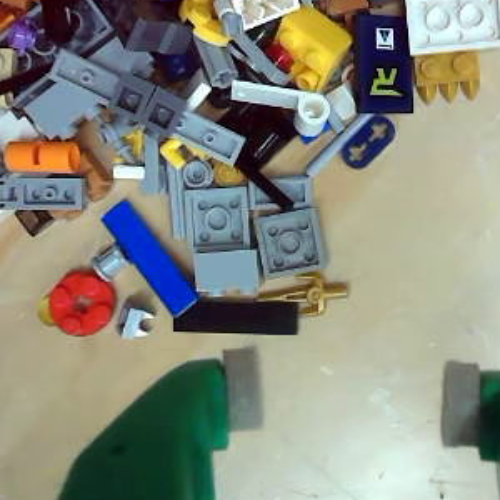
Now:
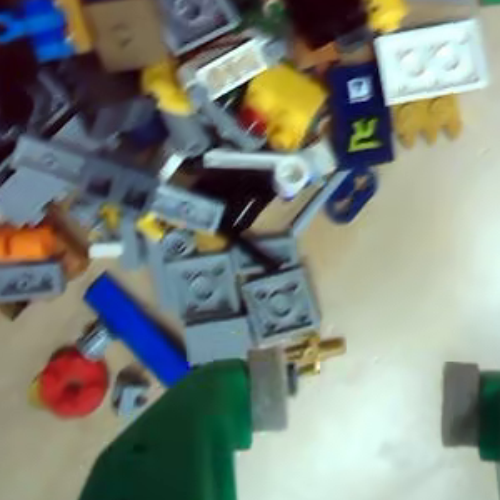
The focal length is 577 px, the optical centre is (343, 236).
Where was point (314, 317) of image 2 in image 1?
[321, 258]
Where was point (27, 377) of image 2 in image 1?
[40, 292]
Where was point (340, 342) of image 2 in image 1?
[345, 287]
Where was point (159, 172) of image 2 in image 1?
[187, 98]
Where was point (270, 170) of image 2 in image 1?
[293, 109]
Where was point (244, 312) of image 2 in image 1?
[254, 246]
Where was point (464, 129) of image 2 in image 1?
[481, 88]
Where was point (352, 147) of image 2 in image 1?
[373, 91]
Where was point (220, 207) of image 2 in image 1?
[242, 140]
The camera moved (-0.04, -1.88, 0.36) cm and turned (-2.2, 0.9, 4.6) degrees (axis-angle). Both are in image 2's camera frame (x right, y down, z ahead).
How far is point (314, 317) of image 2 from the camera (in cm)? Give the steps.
Match in image 1: (321, 258)
Lens distortion: small
Corrected for the turn = (321, 258) rotated by (2.2, -0.9, -4.6) degrees = (313, 238)
Shift in y = 238 − 317 = -79 px
Pixels from centre = 238 − 236 = 2 px
Depth = (focal length × move down − pixels from centre × move ahead) / shift = (577 × (-1.88) − 2 × 0.36) / (-79) = (-1084.76 − 0.72) / (-79) = -1085.48 / (-79) = 13.7 cm
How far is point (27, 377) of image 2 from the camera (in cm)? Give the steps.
Match in image 1: (40, 292)
Lens distortion: small
Corrected for the turn = (40, 292) rotated by (2.2, -0.9, -4.6) degrees = (34, 295)
Shift in y = 295 − 377 = -82 px
Pixels from centre = 295 − 236 = 59 px
Depth = (focal length × move down − pixels from centre × move ahead) / shift = (577 × (-1.88) − 59 × 0.36) / (-82) = (-1084.76 − 21.24) / (-82) = -1106 / (-82) = 13.5 cm
